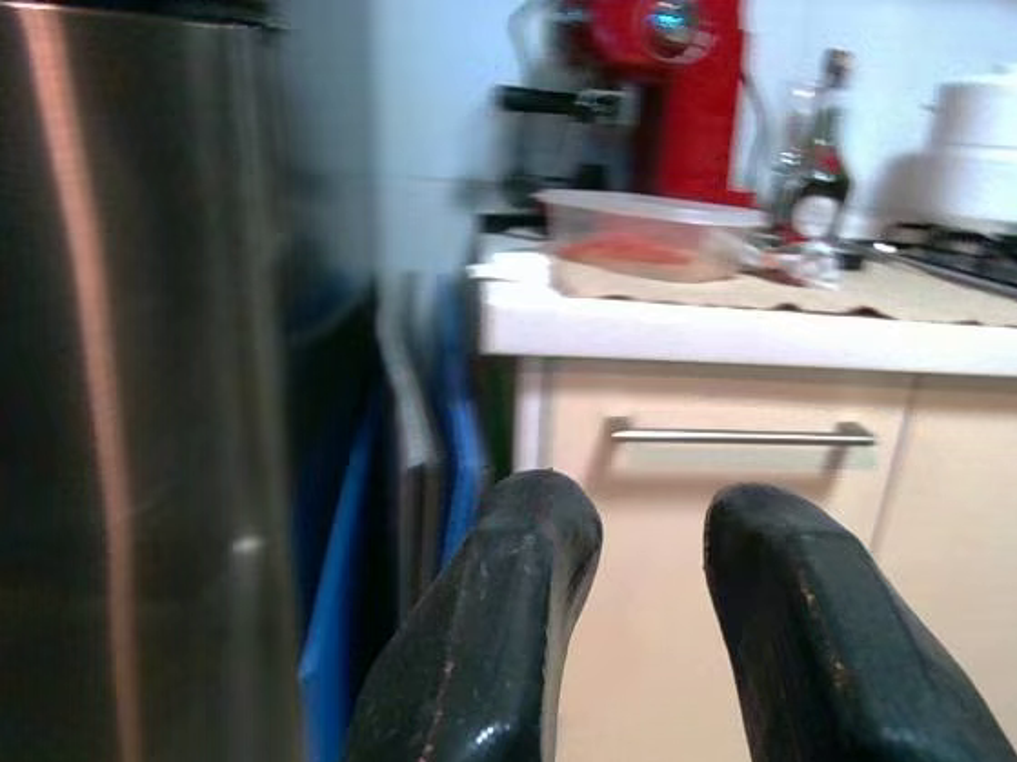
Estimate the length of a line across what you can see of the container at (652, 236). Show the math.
Physical span ≈ 16.5 cm
Edges: (550, 223), (745, 249)
Span in the image = sqrt((745 - 550)^2 + (249 - 223)^2) = 197 px
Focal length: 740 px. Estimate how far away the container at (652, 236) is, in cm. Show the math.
Depth = focal length * physical span / span in the image = 740 * 16.5 / 197 = 62.0 cm
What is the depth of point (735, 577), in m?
0.09
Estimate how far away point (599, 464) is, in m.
0.52
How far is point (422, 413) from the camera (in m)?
0.47
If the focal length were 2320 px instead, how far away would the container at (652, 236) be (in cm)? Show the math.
Depth = focal length * physical span / span in the image = 2320 * 16.5 / 197 = 194.3 cm
